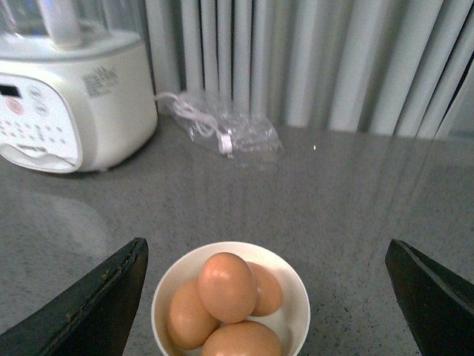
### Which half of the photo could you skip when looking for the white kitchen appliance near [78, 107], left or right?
right

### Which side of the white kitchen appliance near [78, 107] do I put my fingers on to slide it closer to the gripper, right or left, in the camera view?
left

